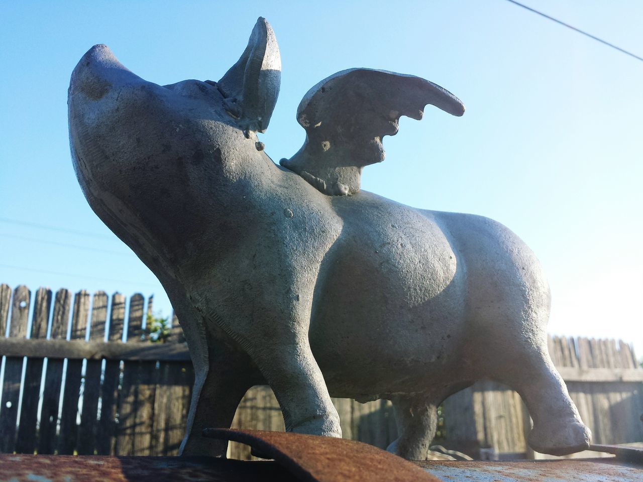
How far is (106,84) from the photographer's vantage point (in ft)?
5.88

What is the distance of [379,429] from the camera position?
204 inches

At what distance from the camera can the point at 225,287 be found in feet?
5.75

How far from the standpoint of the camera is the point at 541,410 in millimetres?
2088

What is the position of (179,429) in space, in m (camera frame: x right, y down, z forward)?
(-1.07, 1.42, 4.49)

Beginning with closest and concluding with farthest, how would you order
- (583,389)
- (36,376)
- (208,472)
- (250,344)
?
1. (208,472)
2. (250,344)
3. (36,376)
4. (583,389)

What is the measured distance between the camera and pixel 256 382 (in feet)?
6.62

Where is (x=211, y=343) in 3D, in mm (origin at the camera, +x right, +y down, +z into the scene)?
(-349, 325, 1889)

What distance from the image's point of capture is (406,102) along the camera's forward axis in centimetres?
208

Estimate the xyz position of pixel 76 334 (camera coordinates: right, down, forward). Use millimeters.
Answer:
(-1831, 697, 4461)

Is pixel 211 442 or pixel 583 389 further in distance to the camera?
pixel 583 389

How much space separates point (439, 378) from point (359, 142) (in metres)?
0.91

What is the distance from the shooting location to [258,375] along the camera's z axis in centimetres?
194

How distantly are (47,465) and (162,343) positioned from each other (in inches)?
148

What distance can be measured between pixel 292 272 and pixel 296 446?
71cm

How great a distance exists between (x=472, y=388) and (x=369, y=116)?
3.83 metres

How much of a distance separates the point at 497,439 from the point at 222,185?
442 centimetres

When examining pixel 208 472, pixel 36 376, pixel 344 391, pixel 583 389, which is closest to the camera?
pixel 208 472

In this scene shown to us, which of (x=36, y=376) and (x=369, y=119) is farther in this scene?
(x=36, y=376)

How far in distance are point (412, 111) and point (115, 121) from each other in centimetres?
100

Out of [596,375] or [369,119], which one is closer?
[369,119]

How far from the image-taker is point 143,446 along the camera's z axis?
4352 millimetres

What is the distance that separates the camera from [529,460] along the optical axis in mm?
2148
